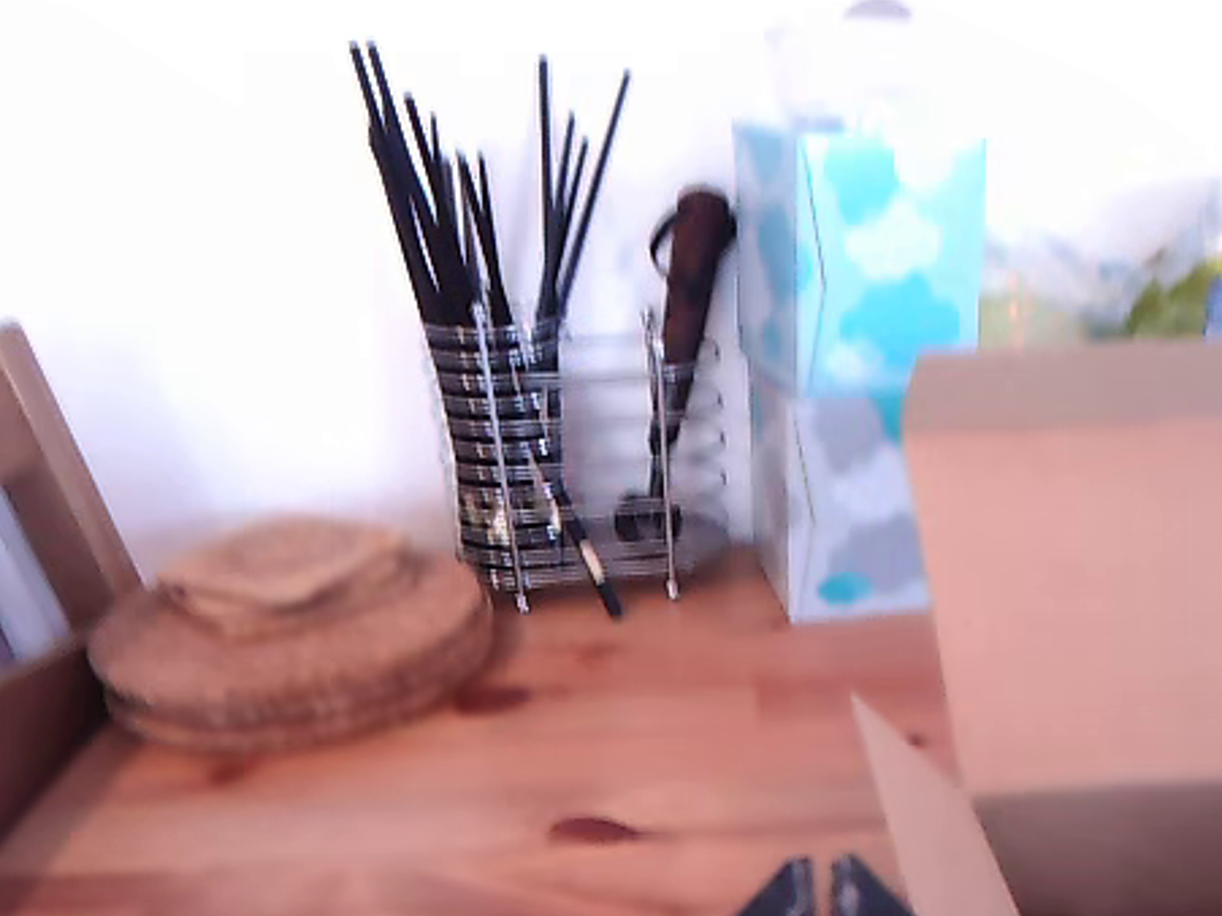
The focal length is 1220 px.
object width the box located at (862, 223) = 0.125 m
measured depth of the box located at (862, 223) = 0.570 m
